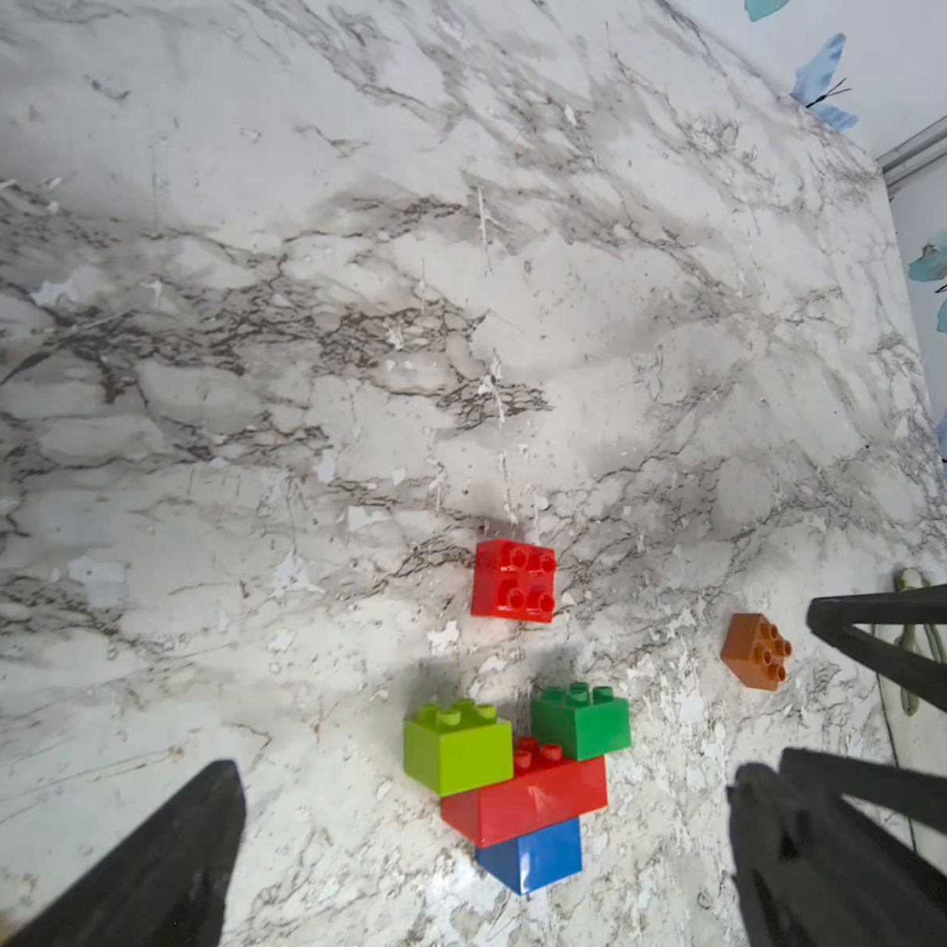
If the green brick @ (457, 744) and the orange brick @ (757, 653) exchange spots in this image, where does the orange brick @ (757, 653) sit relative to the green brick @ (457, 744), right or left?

left

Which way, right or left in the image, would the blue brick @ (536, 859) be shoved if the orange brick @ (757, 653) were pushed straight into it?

left

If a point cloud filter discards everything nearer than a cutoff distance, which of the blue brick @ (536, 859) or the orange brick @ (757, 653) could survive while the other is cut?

the orange brick

